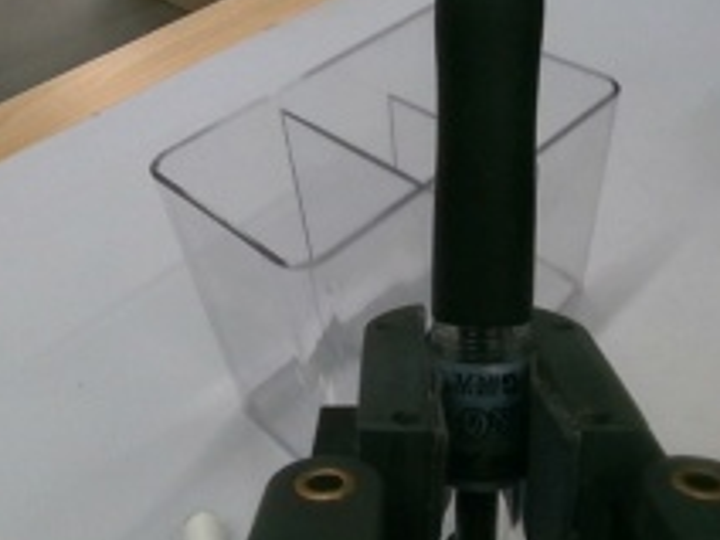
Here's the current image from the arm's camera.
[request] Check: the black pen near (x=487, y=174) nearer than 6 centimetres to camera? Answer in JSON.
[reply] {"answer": false}
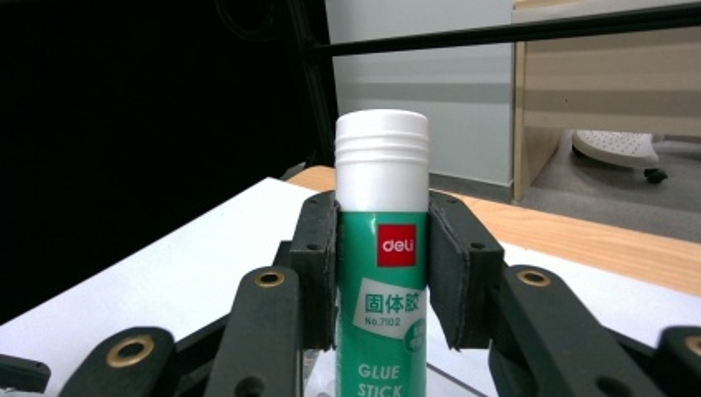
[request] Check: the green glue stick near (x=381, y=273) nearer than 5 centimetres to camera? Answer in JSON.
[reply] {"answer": false}
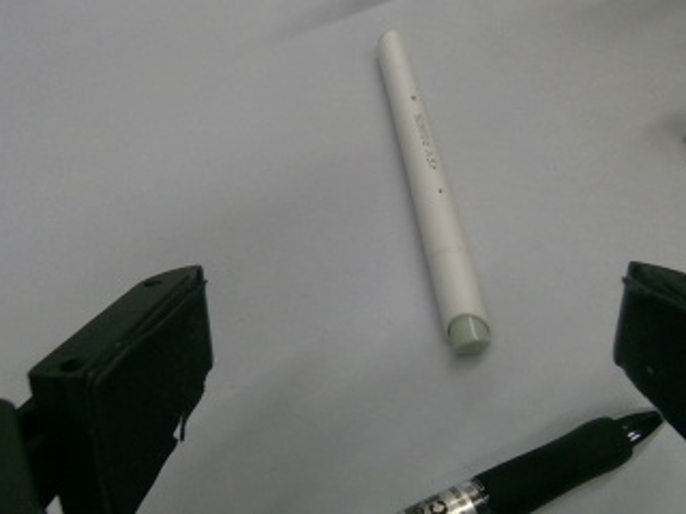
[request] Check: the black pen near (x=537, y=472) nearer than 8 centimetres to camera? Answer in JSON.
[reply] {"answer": false}
